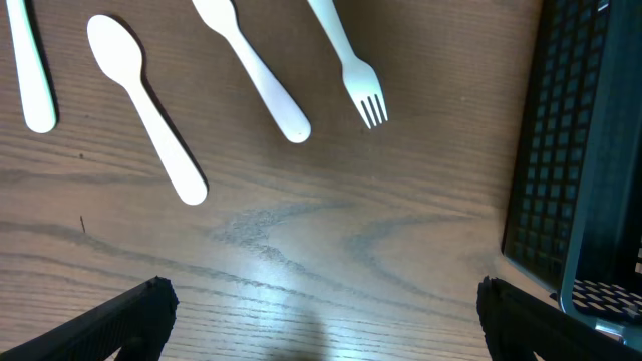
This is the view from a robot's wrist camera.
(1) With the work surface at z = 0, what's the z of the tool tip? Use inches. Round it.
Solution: 7
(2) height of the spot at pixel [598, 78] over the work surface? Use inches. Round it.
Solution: 3
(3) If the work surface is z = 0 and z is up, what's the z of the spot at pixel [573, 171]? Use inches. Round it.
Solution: 3
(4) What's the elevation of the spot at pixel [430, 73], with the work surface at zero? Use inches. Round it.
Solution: 0
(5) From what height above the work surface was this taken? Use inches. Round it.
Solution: 11
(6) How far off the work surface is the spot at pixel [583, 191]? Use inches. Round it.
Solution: 3
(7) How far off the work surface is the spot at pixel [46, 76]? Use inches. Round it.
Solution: 0
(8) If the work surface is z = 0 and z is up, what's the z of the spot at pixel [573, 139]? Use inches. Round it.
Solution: 3
